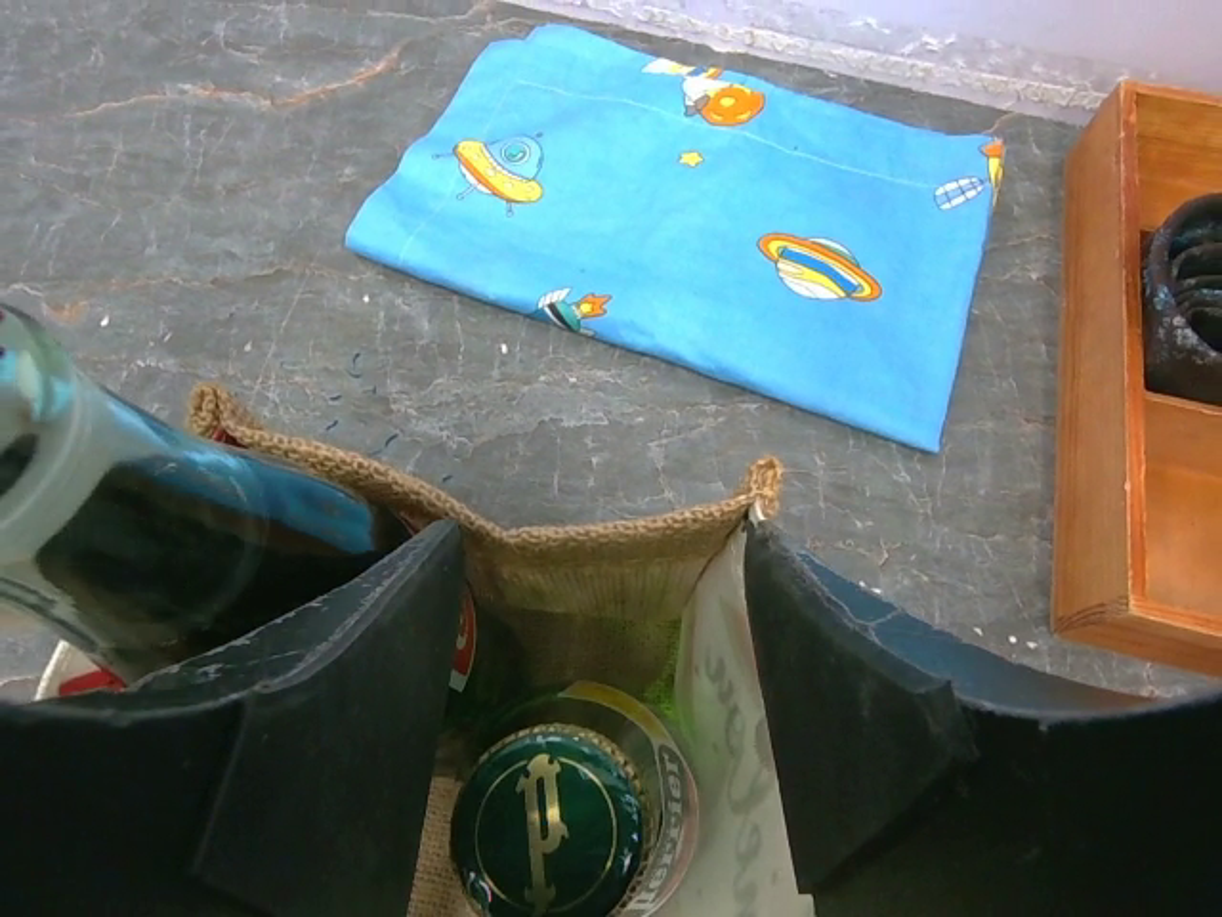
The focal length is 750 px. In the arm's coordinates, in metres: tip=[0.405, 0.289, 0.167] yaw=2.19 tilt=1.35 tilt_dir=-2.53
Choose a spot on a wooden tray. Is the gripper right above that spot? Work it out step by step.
Wooden tray: at (1138, 453)
Where the gripper would land: (606, 683)
Gap right in the picture ≈ 0.197 m
Gap up in the picture ≈ 0.071 m
Picture right, in the arm's axes = (cos(yaw), sin(yaw)) = (cos(2.19), sin(2.19)) = (-0.580, 0.814)
Picture up, in the arm's axes = (-sin(yaw), cos(yaw)) = (-0.814, -0.580)
Move = gap right · picture right + gap up · picture up = 0.197 · (-0.580, 0.814) + 0.071 · (-0.814, -0.580) = (-0.172, 0.119) m
Target = tip + move = (0.405, 0.289) + (-0.172, 0.119) = (0.233, 0.408) m
Distance to move = √((-0.172)² + 0.119²) = 0.209 m
Lined up (within 0.02 m)? 0.209 ≥ 0.02, so no
